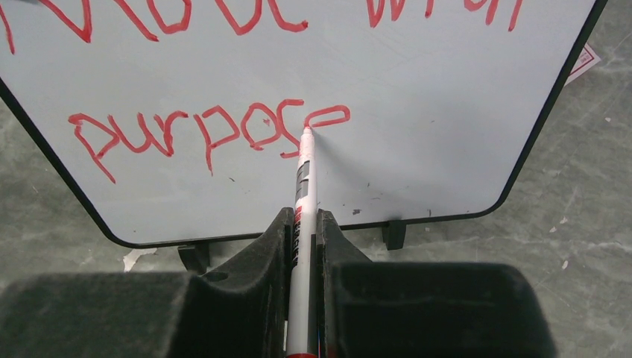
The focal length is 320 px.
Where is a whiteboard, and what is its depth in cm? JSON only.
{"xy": [417, 80], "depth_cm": 17.6}
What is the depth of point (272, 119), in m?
0.186
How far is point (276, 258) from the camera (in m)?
0.092
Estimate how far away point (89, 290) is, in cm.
3.4
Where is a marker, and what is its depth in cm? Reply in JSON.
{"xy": [296, 344], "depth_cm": 9.1}
